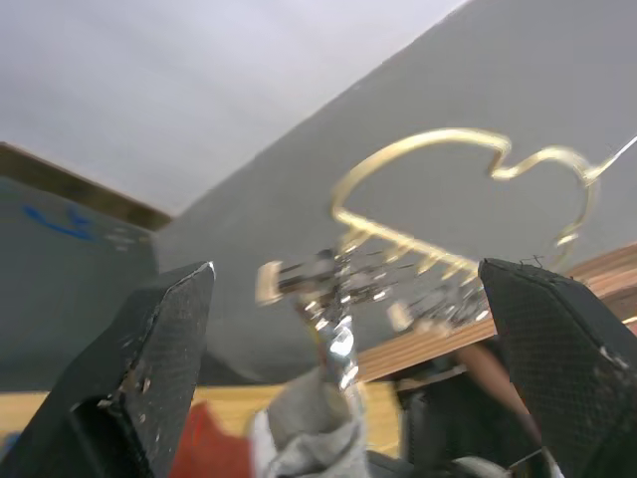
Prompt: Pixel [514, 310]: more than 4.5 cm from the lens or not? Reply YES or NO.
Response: YES

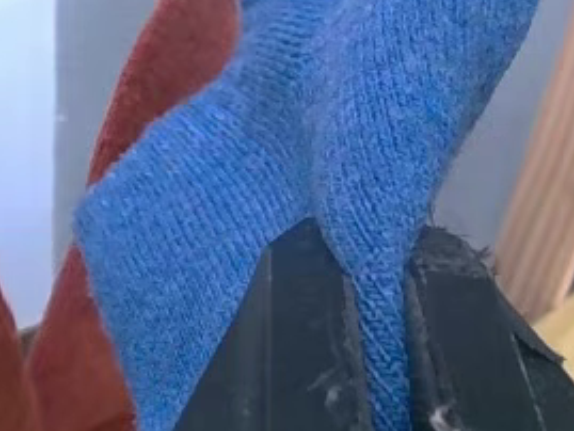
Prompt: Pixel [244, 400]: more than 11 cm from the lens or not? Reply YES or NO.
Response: NO

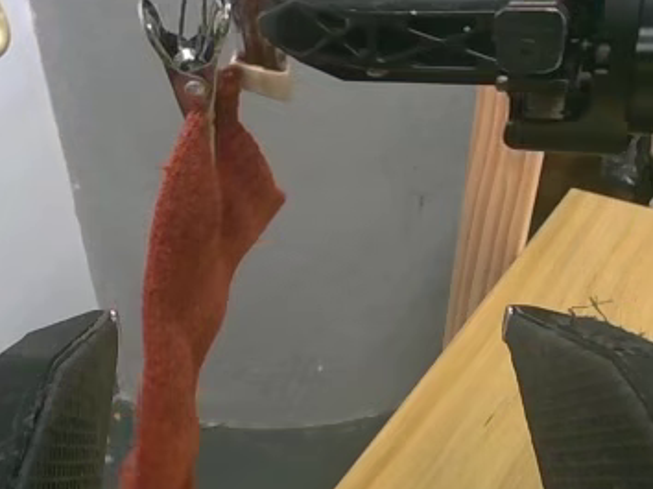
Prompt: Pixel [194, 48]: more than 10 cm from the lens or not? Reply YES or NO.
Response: YES

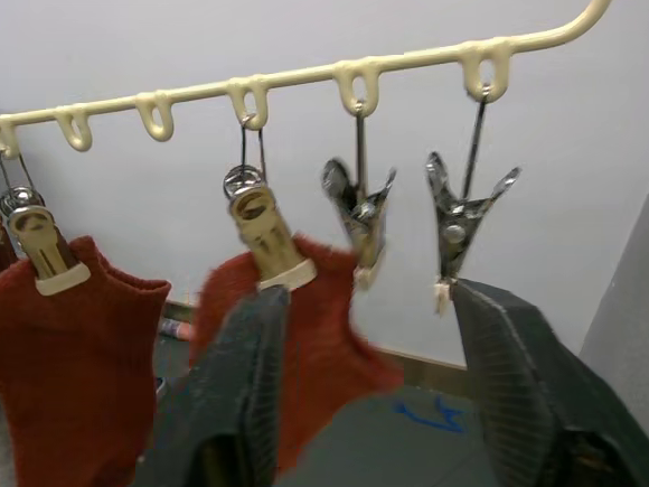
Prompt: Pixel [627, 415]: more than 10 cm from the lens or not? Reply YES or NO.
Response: NO

